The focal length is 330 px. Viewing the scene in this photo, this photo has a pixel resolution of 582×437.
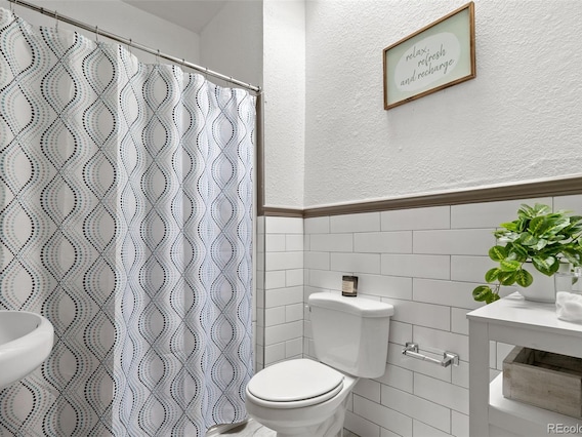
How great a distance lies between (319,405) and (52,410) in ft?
3.19

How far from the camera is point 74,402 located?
123 cm

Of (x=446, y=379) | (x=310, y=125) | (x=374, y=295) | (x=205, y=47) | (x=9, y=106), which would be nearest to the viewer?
(x=9, y=106)

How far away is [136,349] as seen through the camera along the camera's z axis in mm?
1374

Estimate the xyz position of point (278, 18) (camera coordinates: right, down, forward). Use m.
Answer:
(-0.08, -1.17, 1.92)

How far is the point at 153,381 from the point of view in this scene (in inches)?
55.6

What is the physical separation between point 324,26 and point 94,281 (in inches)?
71.0

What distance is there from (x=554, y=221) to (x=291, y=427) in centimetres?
106

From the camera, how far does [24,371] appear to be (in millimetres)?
704

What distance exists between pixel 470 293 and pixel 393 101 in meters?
0.91

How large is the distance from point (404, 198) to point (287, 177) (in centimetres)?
72

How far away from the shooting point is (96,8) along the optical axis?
2.00m

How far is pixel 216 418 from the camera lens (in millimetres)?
1619

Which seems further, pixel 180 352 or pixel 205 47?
pixel 205 47

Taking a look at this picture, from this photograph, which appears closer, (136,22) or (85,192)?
(85,192)

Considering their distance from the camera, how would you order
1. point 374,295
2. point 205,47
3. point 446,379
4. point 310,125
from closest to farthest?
point 446,379, point 374,295, point 310,125, point 205,47

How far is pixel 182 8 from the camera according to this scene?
219cm

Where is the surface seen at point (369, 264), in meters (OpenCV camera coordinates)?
(0.39, 0.23, 1.63)

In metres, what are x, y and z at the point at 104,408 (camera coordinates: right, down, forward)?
(-0.73, 0.74, 1.27)

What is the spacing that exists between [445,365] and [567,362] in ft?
1.76

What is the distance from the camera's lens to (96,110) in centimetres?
129

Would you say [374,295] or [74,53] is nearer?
[74,53]

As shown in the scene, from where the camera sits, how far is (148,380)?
1.40 meters
